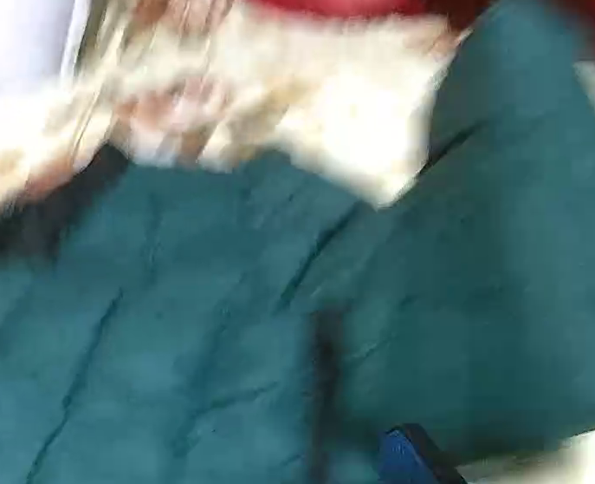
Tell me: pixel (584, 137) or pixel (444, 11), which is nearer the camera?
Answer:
pixel (584, 137)
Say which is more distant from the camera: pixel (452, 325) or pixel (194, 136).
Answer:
pixel (194, 136)
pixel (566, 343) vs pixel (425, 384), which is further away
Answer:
pixel (425, 384)
